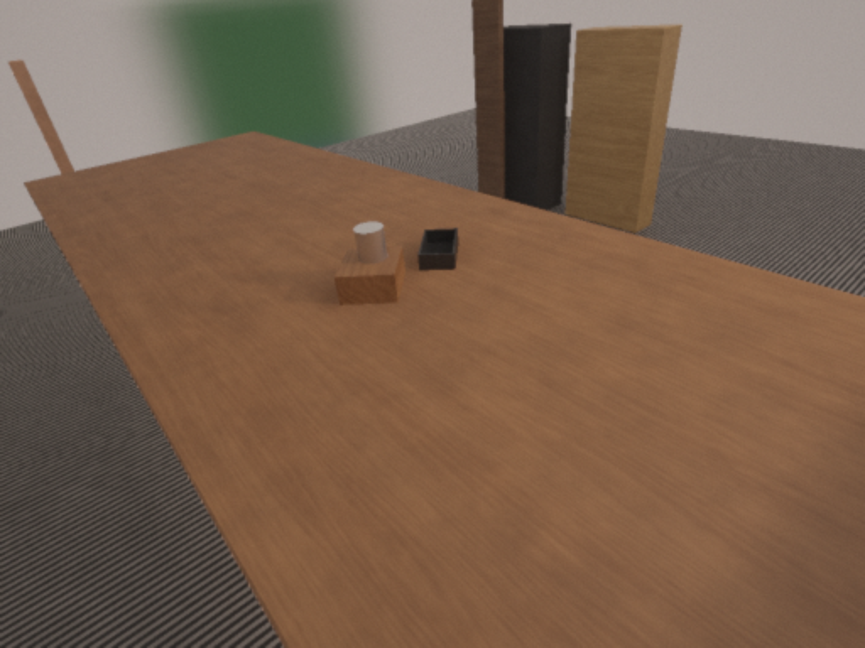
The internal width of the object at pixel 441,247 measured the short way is 4.2cm.
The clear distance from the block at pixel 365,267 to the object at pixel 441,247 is 1.9cm.
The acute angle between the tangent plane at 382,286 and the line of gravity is 0°.
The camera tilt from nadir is 57°.
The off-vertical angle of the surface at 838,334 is 90°.
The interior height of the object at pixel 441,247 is 2.0cm.
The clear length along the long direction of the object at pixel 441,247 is 8.0cm.
